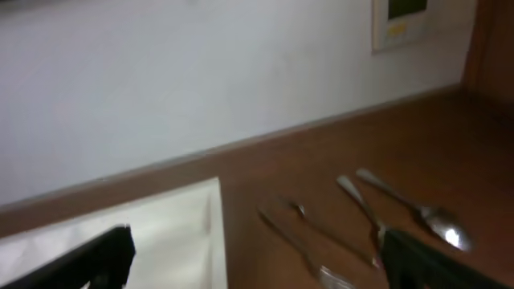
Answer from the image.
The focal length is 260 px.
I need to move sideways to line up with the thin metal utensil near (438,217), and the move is 0.243 metres right.
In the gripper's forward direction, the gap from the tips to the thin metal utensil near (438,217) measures 0.202 metres.
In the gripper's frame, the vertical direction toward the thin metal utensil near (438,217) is down.
